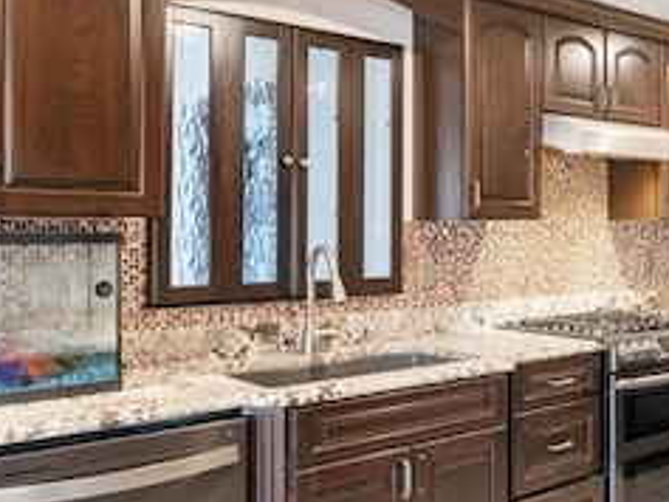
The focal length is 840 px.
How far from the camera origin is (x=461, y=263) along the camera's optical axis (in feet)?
11.4

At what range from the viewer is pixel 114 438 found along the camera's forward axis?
213 centimetres

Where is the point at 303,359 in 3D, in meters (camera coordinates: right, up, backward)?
(-0.08, -0.37, -2.95)

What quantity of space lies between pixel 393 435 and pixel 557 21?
1867 mm

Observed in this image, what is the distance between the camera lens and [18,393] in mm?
2354

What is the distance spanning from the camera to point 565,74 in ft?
11.0

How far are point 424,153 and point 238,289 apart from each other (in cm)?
84

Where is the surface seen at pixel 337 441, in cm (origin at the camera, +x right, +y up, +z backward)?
(3, -52, -238)

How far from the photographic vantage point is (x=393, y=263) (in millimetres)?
3280

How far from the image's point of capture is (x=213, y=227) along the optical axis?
289cm

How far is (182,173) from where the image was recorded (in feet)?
9.33

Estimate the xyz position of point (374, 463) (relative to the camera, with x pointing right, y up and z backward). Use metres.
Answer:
(0.13, -0.61, -2.44)

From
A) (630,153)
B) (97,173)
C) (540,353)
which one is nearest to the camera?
(97,173)

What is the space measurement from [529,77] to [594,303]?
4.05ft

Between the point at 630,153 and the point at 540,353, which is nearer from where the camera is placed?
the point at 540,353

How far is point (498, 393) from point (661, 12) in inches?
77.0

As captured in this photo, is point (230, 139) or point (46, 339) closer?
point (46, 339)

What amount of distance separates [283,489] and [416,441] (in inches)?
17.1

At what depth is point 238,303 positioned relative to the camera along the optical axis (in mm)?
2957

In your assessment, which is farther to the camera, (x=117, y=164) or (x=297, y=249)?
(x=297, y=249)

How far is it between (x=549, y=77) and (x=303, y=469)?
1.88 metres

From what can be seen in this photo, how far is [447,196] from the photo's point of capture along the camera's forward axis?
313 centimetres

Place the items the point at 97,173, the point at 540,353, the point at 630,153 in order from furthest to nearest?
the point at 630,153, the point at 540,353, the point at 97,173
